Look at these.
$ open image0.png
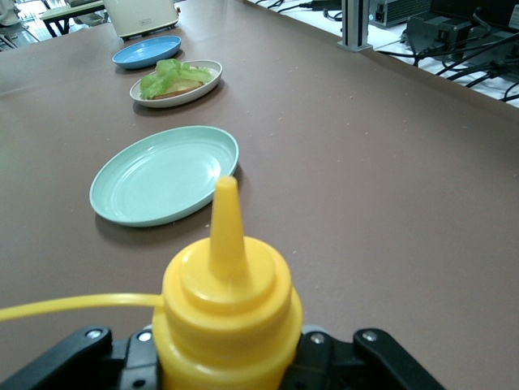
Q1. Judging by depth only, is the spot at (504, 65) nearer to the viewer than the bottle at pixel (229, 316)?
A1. No.

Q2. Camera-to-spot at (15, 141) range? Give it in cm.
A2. It's roughly 62.6 centimeters from the lens.

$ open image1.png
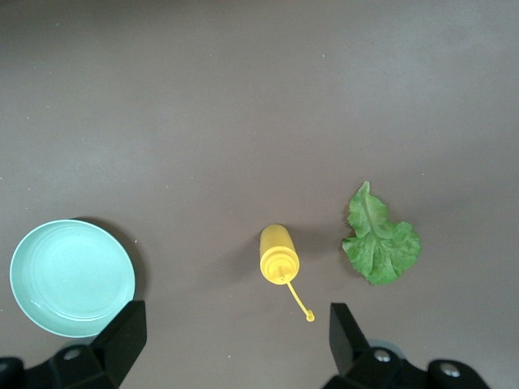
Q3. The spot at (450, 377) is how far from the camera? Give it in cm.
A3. Estimated at 9.2 centimeters.

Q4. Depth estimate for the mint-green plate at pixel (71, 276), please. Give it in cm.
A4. Around 51.8 centimeters.

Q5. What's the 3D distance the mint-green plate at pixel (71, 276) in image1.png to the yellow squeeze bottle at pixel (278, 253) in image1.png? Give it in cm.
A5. It comes to 37.2 centimeters.

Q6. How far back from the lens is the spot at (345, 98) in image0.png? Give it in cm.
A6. Looks like 51.5 centimeters.

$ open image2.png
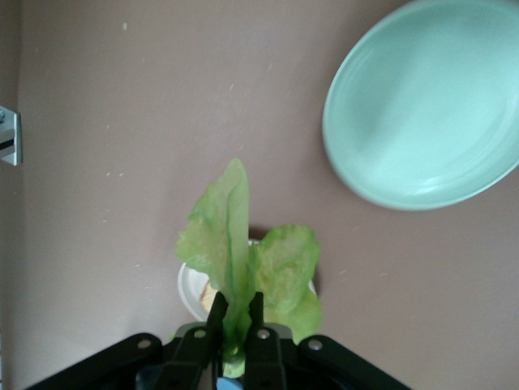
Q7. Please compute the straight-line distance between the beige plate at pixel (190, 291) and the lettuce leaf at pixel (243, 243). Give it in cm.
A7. 37.3 centimeters

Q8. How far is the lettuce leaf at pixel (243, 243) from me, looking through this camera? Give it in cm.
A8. About 14.4 centimeters from the camera.

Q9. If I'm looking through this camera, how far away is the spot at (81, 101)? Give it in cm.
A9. Around 37.5 centimeters.

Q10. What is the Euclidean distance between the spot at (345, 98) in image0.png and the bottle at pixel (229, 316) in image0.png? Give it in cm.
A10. approx 49.2 centimeters

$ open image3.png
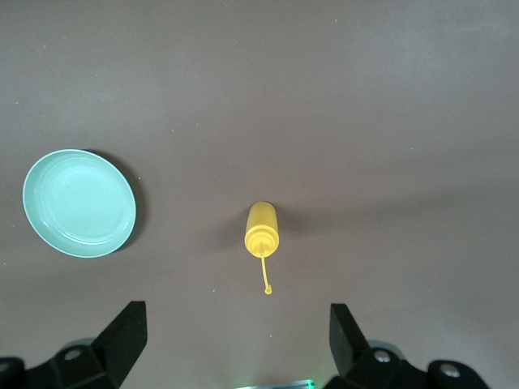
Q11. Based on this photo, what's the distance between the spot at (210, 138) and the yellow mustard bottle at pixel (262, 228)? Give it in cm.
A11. 19.7 centimeters

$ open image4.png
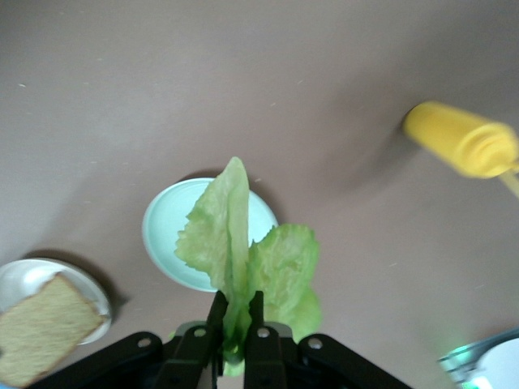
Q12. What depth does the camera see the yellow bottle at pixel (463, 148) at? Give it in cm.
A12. I'd say 27.4 centimeters.

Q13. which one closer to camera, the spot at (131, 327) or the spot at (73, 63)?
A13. It looks like the spot at (73, 63) is nearer.

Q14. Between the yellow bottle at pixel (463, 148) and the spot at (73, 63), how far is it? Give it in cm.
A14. About 44.7 centimeters.

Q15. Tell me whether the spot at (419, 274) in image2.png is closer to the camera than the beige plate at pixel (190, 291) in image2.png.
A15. Yes.

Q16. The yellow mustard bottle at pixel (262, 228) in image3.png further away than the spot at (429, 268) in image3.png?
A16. No.

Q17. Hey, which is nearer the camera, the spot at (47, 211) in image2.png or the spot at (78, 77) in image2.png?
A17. I'd say the spot at (78, 77) in image2.png.

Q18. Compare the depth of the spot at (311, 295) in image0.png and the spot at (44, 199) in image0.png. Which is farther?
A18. The spot at (44, 199) in image0.png, by depth.

